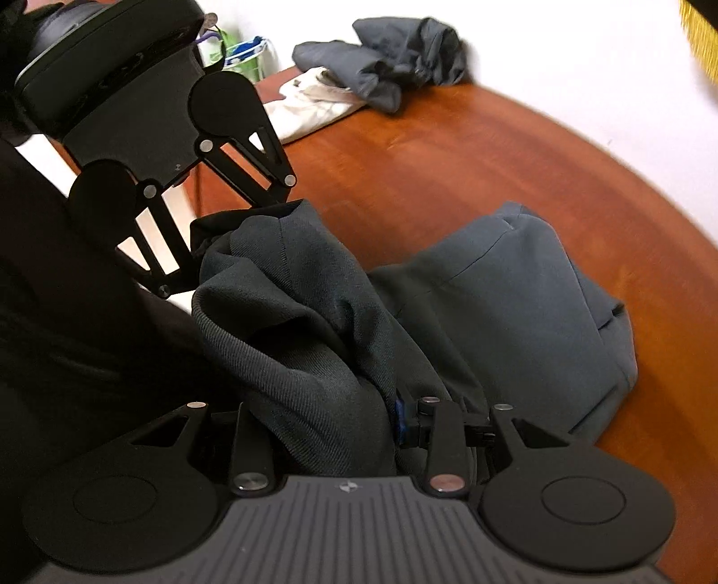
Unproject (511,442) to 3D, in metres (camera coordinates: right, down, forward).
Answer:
(0.039, 0.032, 0.068)

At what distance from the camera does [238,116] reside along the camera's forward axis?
16.8 cm

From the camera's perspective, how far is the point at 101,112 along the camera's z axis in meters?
0.12

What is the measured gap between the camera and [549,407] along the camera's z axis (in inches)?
10.65

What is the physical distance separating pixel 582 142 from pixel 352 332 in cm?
65.5

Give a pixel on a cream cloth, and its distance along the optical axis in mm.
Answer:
(313, 107), 618 mm

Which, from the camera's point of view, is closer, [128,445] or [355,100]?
[128,445]

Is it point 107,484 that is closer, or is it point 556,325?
point 107,484

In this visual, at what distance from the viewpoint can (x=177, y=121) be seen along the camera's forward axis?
15.0 cm

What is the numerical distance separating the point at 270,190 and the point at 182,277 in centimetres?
7.6

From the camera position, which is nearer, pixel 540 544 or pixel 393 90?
pixel 540 544

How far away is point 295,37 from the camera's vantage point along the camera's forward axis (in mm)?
1112

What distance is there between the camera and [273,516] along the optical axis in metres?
0.05

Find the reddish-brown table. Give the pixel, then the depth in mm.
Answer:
(448, 148), 518 mm

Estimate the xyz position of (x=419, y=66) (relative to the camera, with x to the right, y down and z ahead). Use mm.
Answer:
(163, -542, 607)

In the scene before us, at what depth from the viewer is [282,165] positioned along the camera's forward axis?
0.638 feet

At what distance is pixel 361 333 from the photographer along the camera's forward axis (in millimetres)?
116

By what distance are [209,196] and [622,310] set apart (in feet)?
2.22

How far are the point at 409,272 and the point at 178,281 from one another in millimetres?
257
